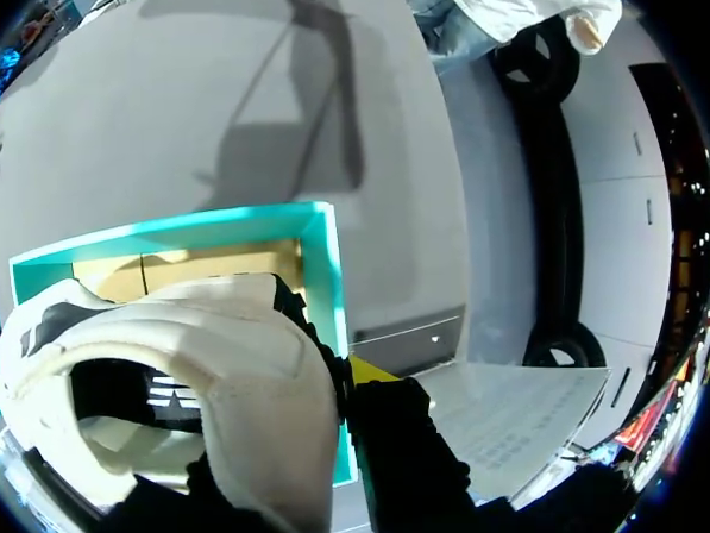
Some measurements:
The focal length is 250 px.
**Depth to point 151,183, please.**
23.6 cm

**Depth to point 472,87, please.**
123.4 cm

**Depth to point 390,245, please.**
35.8 cm

